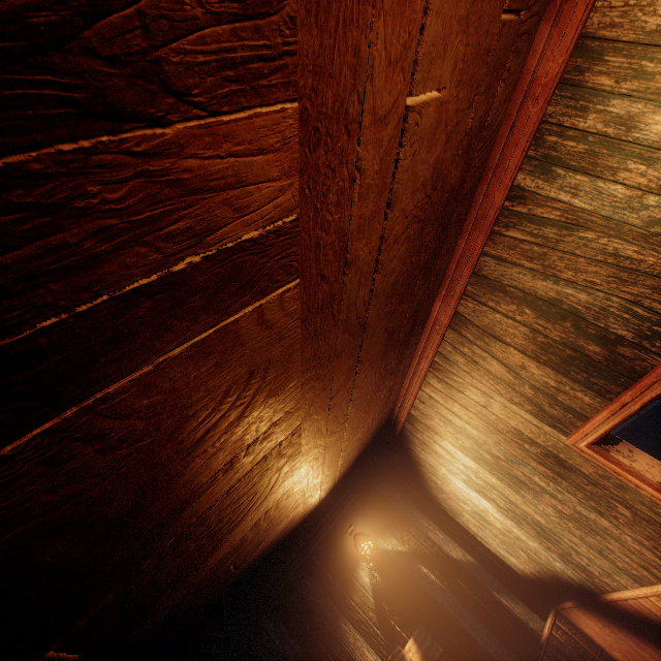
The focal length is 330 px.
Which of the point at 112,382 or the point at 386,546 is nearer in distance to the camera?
the point at 112,382

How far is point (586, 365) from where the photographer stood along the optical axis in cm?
267

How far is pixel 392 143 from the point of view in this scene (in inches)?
54.3

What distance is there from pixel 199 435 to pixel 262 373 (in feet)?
1.25

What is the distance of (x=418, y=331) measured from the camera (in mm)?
3408

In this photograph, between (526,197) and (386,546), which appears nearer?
(526,197)

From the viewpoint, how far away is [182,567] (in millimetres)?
2074

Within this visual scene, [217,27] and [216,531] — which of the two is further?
[216,531]

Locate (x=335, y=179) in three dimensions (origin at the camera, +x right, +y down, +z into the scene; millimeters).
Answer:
(17, -563, 1230)

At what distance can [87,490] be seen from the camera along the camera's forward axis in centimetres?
112

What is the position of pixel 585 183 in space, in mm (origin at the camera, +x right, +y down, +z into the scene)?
(1611, -932, 2092)

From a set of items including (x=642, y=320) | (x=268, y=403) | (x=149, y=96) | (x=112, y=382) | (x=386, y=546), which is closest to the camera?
(x=149, y=96)

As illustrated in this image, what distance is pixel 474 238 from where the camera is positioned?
106 inches

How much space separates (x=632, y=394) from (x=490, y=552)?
3.91 meters

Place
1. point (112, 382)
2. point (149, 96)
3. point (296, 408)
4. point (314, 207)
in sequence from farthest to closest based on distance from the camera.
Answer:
1. point (296, 408)
2. point (314, 207)
3. point (112, 382)
4. point (149, 96)

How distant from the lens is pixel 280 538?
3.70 metres

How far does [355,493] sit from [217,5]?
5864 mm

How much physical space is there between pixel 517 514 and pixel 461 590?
5.04 feet

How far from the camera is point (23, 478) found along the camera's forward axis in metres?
0.92

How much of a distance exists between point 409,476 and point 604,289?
437 cm

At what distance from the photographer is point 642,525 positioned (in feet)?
10.0

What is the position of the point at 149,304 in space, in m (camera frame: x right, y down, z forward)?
(-0.51, -0.07, 0.93)

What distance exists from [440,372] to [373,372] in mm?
1261
